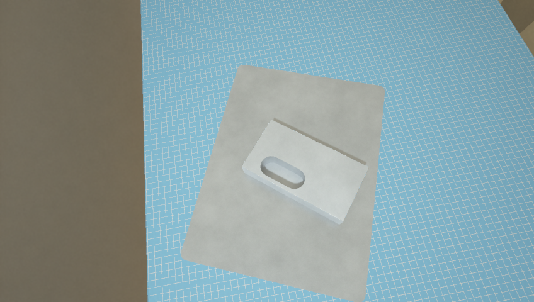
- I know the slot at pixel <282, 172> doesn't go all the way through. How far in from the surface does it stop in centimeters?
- Around 2.7 centimeters
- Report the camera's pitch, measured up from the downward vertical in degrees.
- Around 21 deg
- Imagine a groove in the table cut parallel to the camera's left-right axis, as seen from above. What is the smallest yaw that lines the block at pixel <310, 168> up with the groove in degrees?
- Around 30 deg
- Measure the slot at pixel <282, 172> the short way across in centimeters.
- Around 2.9 centimeters
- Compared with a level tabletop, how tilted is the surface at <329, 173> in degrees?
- Around 0 deg
